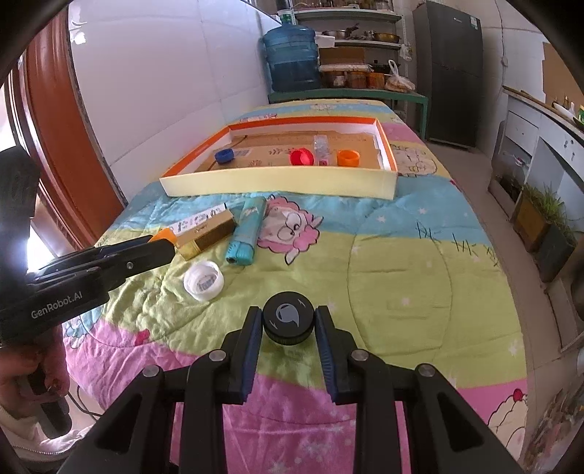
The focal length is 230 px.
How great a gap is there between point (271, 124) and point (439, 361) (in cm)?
45.0

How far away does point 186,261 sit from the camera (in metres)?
0.192

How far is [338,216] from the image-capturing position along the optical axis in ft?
0.664

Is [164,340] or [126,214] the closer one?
[164,340]

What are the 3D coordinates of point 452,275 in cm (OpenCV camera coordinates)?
(12.7, 1.6, 14.1)

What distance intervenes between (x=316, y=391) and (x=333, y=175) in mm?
187

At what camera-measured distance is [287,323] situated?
0.381 feet

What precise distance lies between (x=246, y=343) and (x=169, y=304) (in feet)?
0.351

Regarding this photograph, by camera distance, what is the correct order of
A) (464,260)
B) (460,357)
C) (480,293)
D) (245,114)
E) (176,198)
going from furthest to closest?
(245,114)
(176,198)
(464,260)
(480,293)
(460,357)

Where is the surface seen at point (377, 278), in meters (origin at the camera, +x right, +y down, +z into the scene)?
(0.064, 0.017, 0.152)

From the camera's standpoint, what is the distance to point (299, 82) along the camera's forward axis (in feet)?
2.896

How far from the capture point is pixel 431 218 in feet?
0.613

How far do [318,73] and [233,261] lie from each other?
117.8 cm

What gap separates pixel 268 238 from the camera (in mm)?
195

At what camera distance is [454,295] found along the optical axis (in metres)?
0.130

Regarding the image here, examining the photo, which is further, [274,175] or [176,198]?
[176,198]

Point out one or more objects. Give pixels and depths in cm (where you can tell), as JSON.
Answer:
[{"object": "white lid", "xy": [203, 281], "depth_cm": 16.1}, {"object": "orange cap", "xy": [348, 158], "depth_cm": 27.4}, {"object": "small clear bottle", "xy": [322, 147]}, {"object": "water jug", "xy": [292, 58]}, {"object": "black round cap", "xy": [288, 322], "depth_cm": 11.6}, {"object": "colourful cartoon quilt", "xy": [401, 263], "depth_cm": 15.8}]

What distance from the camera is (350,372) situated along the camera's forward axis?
0.073 m
